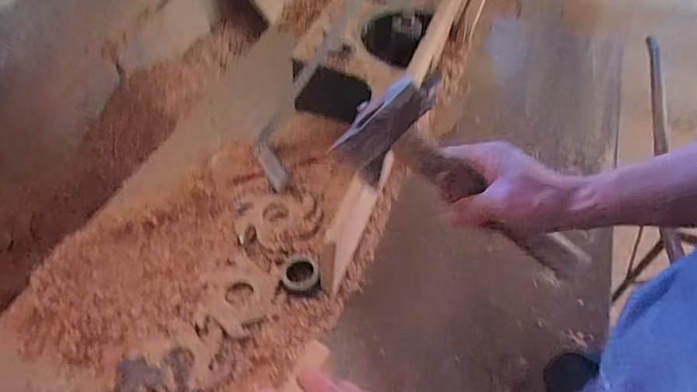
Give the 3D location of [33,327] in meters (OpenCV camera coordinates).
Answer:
(-0.353, 0.148, 0.573)

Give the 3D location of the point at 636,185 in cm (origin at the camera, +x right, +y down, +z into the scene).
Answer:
(24.3, -0.9, 43.1)

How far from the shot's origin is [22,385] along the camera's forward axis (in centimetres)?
55.3

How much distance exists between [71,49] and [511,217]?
1261mm

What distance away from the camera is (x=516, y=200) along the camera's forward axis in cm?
44.1

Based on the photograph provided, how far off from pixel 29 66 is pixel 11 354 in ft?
2.88

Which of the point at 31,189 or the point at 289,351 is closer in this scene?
the point at 289,351

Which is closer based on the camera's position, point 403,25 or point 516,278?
point 516,278

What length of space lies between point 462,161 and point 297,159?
366mm

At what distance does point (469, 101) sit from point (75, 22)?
3.471 feet

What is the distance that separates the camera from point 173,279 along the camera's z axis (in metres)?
0.64

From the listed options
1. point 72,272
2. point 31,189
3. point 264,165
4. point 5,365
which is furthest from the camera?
point 31,189

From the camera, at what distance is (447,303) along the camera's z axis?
65.9 centimetres

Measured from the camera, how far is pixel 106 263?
2.114 ft

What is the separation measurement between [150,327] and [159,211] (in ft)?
0.54

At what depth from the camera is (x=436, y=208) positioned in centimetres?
63.7

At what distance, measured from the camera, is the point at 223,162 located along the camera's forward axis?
77.6 cm

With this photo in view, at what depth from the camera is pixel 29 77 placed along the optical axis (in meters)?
1.21

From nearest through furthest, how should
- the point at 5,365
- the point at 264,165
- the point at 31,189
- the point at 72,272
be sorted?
the point at 5,365, the point at 72,272, the point at 264,165, the point at 31,189

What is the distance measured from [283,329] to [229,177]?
0.842 ft

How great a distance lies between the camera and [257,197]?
720 mm

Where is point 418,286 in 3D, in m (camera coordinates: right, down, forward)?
(0.092, 0.118, 0.667)

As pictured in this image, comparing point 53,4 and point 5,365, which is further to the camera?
point 53,4
